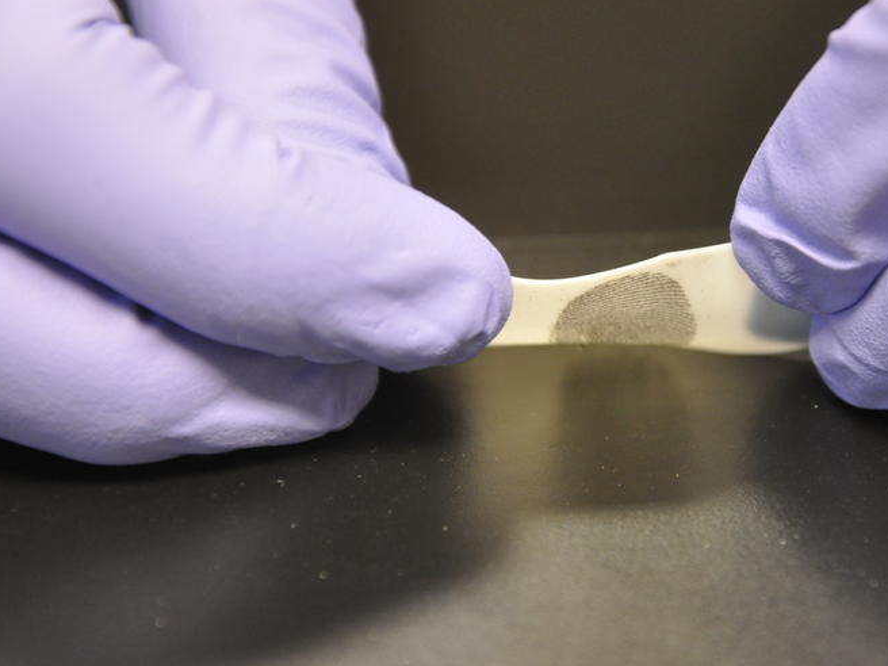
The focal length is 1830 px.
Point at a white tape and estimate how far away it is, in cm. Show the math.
Location: (658, 307)
Edges: (512, 307), (807, 318)
Size in the image = √((807 − 512)² + (318 − 307)²) = 295 px
Actual size ≈ 3.5 cm
Depth = focal length × actual size / size in the image = 1830 × 3.5 / 295 = 21.7 cm
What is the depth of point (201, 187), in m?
0.179
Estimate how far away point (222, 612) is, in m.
0.175
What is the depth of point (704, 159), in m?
0.268
